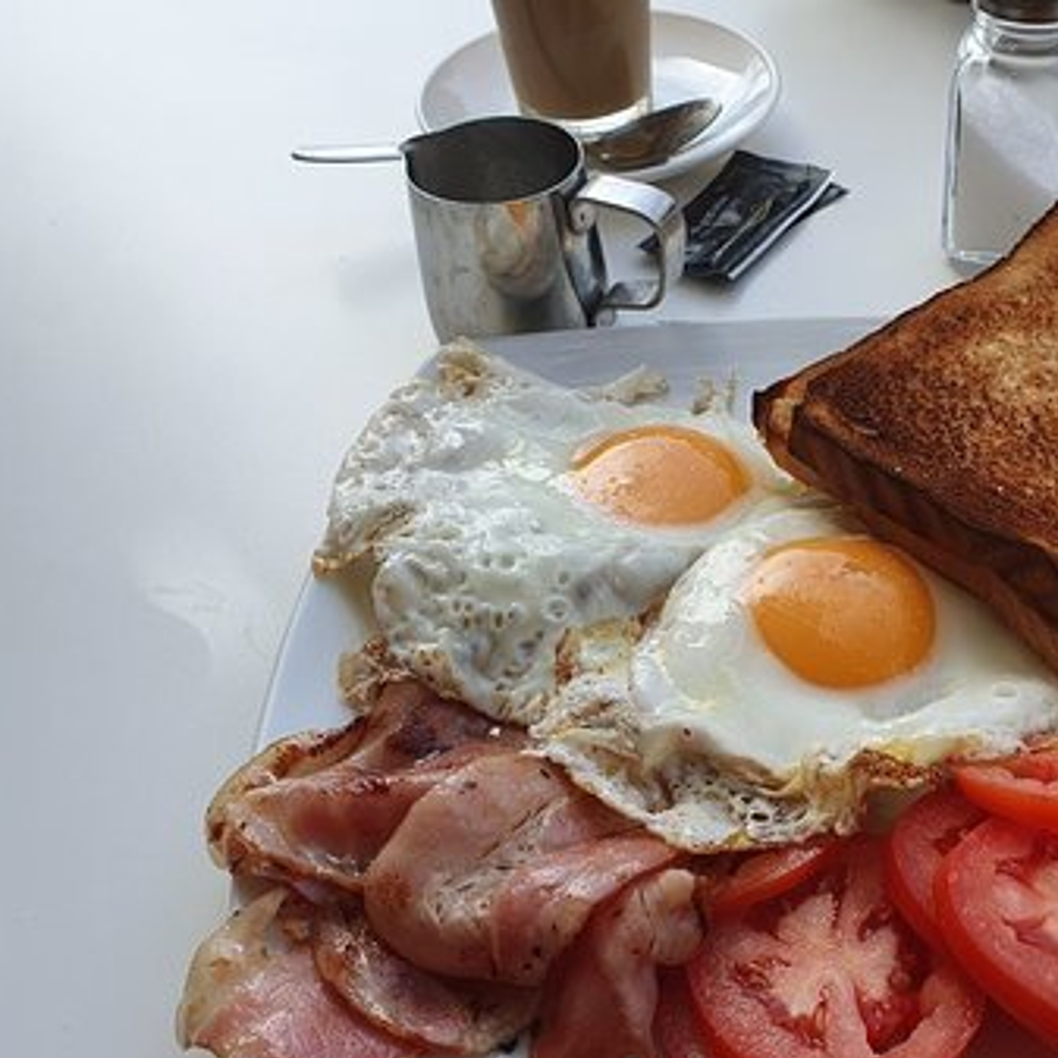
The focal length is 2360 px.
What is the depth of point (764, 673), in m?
0.549
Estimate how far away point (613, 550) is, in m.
0.571
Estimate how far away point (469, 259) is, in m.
0.623
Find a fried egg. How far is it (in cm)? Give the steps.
Pixel: (792, 685)
Edges: (535, 729), (1037, 660)
Size in pixels = √((1037 − 535)² + (729 − 660)²) = 507 px
Real size ≈ 11.7 cm
Distance = focal length × real size ÷ size in pixels = 2360 × 11.7 ÷ 507 = 54.5 cm
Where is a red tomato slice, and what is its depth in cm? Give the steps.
Pixel: (833, 996)
Edges: (704, 943), (962, 1053)
Size in pixels = √((962 − 704)² + (1053 − 943)²) = 280 px
Real size ≈ 5.8 cm
Distance = focal length × real size ÷ size in pixels = 2360 × 5.8 ÷ 280 = 48.9 cm
